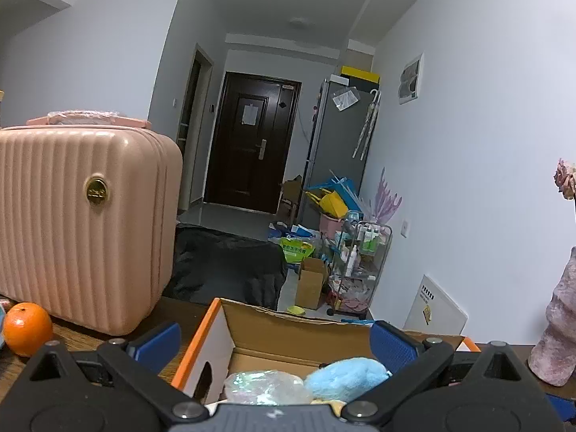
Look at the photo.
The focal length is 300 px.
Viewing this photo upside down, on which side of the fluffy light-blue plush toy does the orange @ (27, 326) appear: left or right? right
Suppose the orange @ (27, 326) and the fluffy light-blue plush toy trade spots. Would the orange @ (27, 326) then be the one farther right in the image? yes
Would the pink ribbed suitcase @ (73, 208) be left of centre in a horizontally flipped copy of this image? no
